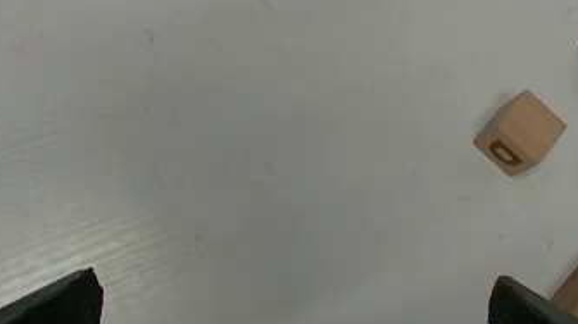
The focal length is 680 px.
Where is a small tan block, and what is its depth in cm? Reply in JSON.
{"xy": [523, 130], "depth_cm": 35.2}
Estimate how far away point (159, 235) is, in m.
0.331
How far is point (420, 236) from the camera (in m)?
0.360
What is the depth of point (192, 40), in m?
0.352
